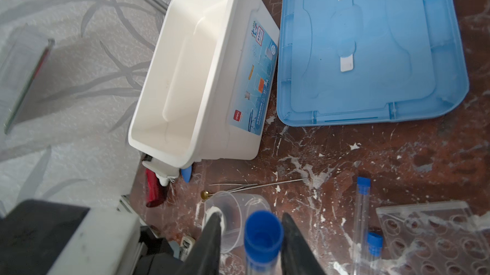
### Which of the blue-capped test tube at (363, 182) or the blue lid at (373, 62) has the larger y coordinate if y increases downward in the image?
The blue-capped test tube.

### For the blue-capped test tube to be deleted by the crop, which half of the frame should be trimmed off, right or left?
Right.

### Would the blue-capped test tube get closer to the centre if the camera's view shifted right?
Yes.

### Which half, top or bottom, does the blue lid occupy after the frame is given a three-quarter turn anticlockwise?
Bottom.

